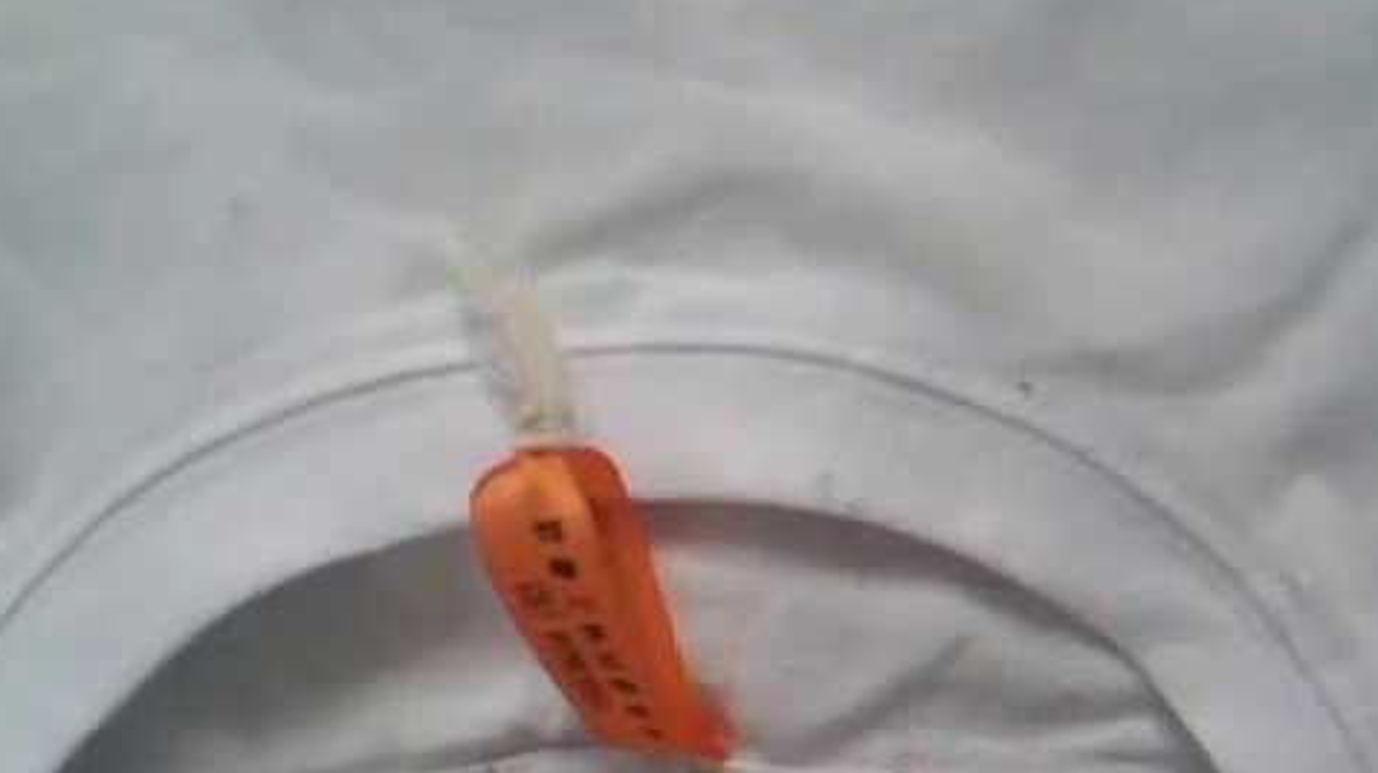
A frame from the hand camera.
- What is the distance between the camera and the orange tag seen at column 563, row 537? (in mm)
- 152 mm
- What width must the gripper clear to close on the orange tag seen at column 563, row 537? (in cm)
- 1.6 cm
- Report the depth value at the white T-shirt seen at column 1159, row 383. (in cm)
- 17.1 cm
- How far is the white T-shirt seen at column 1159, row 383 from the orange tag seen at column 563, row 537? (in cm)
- 7.3 cm
